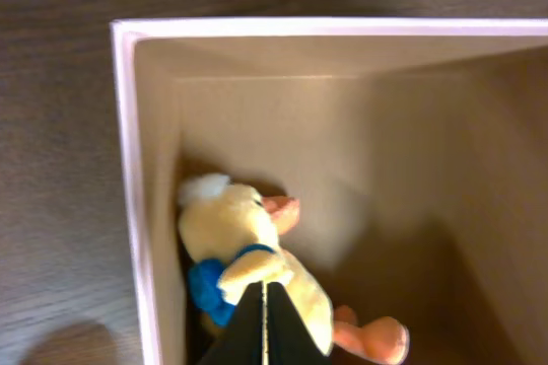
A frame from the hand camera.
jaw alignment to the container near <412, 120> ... 9.5 cm right; 1.4 cm up.
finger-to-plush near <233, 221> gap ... 7.4 cm.
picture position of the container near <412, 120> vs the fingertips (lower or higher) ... Higher.
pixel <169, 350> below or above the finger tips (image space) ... Below.
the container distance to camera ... 21.6 cm.
